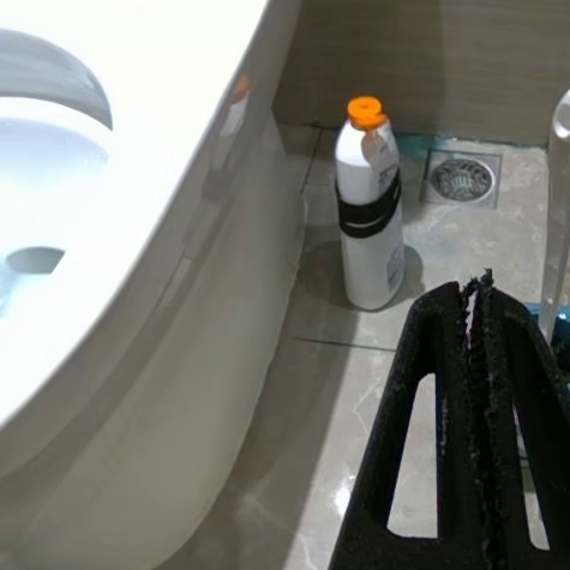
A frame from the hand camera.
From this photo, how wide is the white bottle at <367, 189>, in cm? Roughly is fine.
6 centimetres
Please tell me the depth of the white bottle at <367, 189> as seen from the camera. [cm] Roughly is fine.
76 centimetres
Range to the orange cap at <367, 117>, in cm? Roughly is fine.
70 centimetres
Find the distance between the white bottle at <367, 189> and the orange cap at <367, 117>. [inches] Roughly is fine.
3 inches
